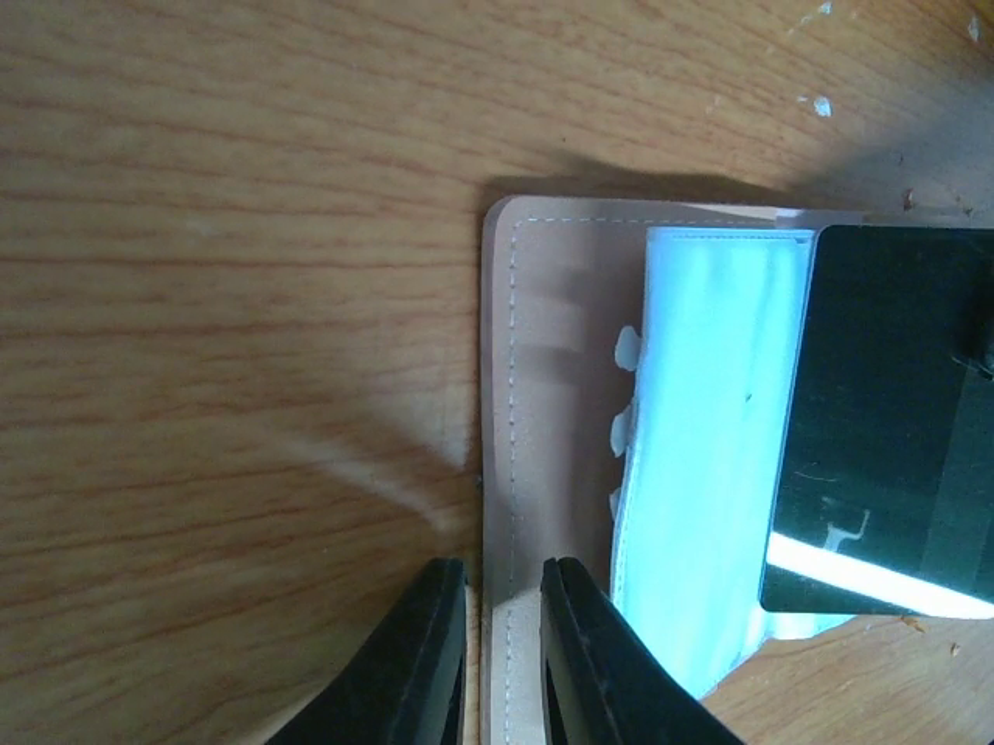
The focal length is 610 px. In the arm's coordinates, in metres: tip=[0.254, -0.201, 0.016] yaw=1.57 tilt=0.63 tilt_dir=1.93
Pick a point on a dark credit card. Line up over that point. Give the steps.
Dark credit card: pixel (893, 421)
Going straight down, the gripper lands at: (483, 582)
Gap right in the picture ≈ 0.087 m
Gap up in the picture ≈ 0.017 m
Picture right, in the arm's axes = (cos(yaw), sin(yaw)) = (cos(1.57), sin(1.57)) = (0.001, 1.000)
Picture up, in the arm's axes = (-sin(yaw), cos(yaw)) = (-1.000, 0.001)
Move = gap right * picture right + gap up * picture up = 0.087 * (0.001, 1.000) + 0.017 * (-1.000, 0.001) = (-0.017, 0.087) m
New position = tip + move = (0.254, -0.201) + (-0.017, 0.087) = (0.237, -0.114) m
Distance to move = sqrt((-0.017)^2 + 0.087^2) = 0.089 m
Already lined up (within 0.02 m)? 0.089 >= 0.02, so no
